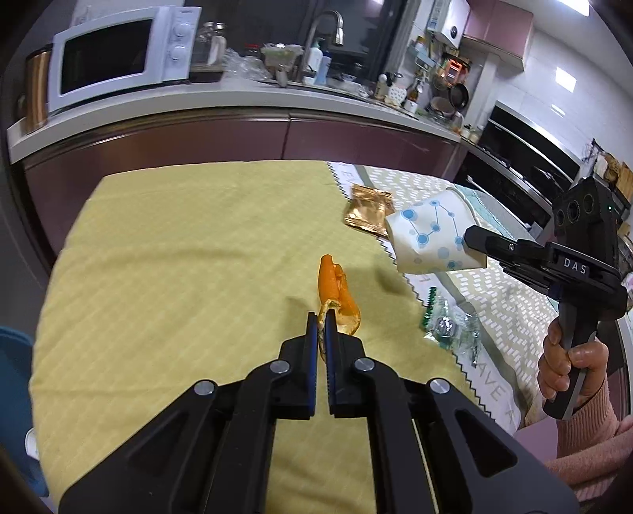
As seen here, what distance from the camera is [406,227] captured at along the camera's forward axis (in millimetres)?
183

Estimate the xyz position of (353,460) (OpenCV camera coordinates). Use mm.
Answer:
(21, 126, 109)

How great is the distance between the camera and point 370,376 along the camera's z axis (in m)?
0.072

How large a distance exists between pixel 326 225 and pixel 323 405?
19.3 centimetres

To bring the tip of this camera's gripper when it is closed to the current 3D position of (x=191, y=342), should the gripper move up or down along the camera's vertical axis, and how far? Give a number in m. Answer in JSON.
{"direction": "down", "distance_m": 0.024}

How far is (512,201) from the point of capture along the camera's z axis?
1.325m

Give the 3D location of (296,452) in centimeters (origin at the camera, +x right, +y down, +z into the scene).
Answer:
(-1.3, 11.5, 10.8)

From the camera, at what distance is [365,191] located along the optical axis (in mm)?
351

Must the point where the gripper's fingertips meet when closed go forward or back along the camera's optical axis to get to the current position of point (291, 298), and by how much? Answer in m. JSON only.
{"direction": "forward", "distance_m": 0.061}

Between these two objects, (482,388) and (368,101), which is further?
(368,101)

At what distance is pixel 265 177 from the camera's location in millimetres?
317

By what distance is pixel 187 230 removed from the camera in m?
0.211

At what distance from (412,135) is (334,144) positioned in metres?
0.498

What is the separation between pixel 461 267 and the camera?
0.172 metres

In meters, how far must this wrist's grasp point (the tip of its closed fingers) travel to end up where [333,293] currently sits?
0.030

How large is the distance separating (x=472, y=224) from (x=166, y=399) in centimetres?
25.1

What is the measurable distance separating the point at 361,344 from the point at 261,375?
45mm

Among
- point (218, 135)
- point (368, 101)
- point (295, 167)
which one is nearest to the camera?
point (295, 167)

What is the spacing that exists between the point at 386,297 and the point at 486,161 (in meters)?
1.735

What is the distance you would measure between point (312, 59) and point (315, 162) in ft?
3.247

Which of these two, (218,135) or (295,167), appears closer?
(295,167)

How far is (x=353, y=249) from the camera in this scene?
25.7 cm

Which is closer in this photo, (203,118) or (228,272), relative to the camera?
(228,272)

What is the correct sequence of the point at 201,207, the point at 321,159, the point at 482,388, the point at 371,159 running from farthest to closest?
1. the point at 371,159
2. the point at 321,159
3. the point at 201,207
4. the point at 482,388

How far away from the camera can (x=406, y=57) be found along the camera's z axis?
124.1 centimetres

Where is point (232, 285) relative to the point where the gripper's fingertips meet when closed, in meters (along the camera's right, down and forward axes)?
(-0.069, -0.011, 0.053)

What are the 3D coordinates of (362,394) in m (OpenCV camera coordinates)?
(0.014, 0.045, 0.069)
